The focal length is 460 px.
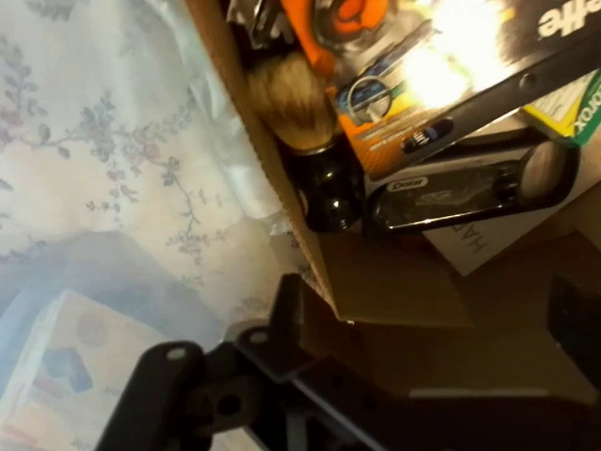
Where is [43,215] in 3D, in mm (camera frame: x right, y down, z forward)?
(-173, -7, 329)

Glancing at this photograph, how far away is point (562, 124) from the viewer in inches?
10.65

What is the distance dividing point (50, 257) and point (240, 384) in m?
0.287

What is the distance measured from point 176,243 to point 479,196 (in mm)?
222

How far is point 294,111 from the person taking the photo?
251 millimetres

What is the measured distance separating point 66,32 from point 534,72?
25.6cm

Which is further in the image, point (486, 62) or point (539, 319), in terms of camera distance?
point (539, 319)

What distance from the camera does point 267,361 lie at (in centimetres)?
10.5

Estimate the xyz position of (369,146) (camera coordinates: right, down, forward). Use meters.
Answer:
(0.039, -0.044, 0.255)

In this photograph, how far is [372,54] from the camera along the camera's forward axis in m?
0.234

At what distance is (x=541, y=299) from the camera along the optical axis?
0.304 m

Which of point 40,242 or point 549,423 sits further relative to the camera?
point 40,242

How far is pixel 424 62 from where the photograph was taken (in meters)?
0.237

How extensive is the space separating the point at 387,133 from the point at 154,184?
0.548ft

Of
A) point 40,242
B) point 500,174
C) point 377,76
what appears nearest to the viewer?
point 377,76

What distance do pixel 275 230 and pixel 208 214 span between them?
1.99 inches

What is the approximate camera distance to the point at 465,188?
287mm

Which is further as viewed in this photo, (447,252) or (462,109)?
(447,252)

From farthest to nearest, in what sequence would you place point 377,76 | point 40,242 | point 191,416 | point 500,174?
point 40,242
point 500,174
point 377,76
point 191,416

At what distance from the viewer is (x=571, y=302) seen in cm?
13.6

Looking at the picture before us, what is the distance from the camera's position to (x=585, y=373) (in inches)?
5.03

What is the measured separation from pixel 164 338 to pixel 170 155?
0.544 ft

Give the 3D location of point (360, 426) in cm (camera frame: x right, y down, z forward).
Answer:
(1.0, 3.4, 7.8)
